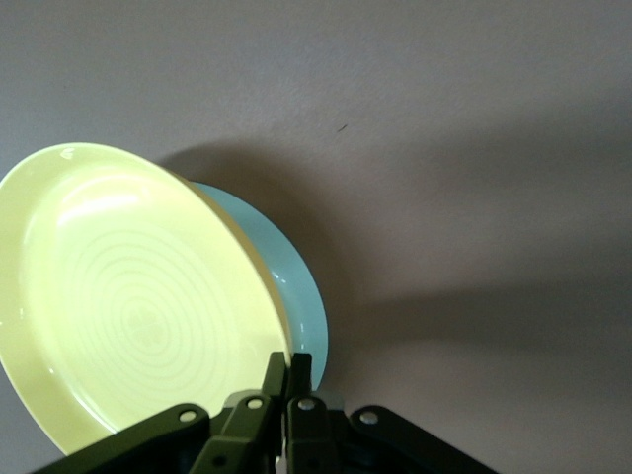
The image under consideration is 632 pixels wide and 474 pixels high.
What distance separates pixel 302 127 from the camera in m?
0.192

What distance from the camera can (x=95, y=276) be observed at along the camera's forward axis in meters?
0.205

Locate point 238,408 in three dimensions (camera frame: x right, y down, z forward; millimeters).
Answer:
(-24, 52, 116)

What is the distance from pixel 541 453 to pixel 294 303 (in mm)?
154

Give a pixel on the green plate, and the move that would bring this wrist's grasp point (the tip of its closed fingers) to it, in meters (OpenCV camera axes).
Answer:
(295, 286), offset (-0.002, -0.033, 0.049)

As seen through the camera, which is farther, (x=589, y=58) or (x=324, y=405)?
(x=589, y=58)

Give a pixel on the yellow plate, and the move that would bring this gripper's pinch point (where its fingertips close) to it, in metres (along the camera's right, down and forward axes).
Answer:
(129, 296), offset (-0.089, -0.029, 0.037)

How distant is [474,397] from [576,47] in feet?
0.562

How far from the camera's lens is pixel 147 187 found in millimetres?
174

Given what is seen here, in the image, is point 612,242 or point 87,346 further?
point 87,346

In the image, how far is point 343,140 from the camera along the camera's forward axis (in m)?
0.188

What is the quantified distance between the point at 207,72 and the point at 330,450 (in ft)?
0.610

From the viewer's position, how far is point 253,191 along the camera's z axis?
210 mm

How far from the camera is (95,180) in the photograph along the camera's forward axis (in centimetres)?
18.3

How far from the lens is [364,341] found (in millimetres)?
214

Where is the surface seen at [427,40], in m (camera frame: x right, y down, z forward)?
(0.048, -0.087, 0.166)

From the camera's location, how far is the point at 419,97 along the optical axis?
0.568ft

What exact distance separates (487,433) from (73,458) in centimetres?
19.7

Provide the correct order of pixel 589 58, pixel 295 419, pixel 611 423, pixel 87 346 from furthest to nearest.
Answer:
pixel 87 346 → pixel 611 423 → pixel 589 58 → pixel 295 419
